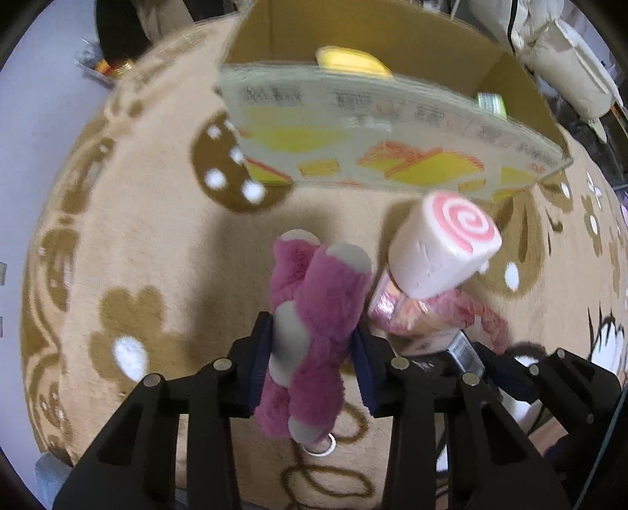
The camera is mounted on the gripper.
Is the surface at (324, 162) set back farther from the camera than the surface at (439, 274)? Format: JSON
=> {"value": true}
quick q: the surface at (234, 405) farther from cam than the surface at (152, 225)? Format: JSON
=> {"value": false}
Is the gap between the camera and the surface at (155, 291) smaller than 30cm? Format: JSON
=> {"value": true}
